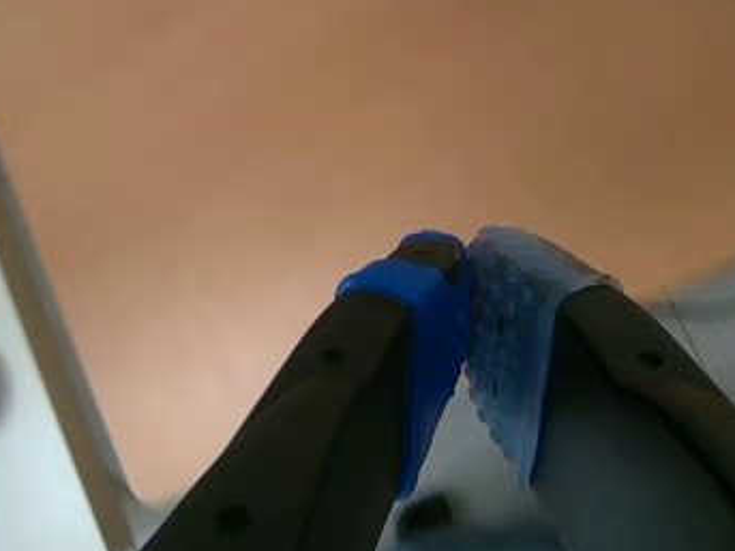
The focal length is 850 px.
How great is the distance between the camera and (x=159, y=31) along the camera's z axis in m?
0.501

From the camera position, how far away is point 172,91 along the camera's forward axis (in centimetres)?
50.1

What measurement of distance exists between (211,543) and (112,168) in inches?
19.37

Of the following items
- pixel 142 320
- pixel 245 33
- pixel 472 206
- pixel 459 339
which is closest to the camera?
pixel 459 339

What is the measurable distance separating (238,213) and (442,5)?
6.49 inches

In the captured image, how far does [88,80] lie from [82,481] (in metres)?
0.257

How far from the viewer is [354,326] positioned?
98 millimetres

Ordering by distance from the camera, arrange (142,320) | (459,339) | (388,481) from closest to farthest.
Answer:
1. (388,481)
2. (459,339)
3. (142,320)

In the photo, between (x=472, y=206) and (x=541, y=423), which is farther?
(x=472, y=206)

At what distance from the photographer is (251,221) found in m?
0.485

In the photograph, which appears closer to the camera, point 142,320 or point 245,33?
point 245,33

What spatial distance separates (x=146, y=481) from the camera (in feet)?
1.762

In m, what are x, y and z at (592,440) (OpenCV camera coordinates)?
(0.025, 0.018, 0.093)

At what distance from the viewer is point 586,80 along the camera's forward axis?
0.396 m

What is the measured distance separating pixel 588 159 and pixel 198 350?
0.255 metres

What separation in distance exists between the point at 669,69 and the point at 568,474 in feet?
1.063

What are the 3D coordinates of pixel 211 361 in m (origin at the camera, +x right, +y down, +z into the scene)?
(-0.092, 0.050, 0.506)

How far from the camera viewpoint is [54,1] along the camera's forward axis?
0.536 meters

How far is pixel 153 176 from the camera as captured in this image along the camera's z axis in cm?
51.3

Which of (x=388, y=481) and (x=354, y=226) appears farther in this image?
(x=354, y=226)

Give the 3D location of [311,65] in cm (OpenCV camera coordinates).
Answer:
(-3.0, -11.5, 45.9)

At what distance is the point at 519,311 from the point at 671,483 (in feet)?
0.120

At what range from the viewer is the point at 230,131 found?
486 mm
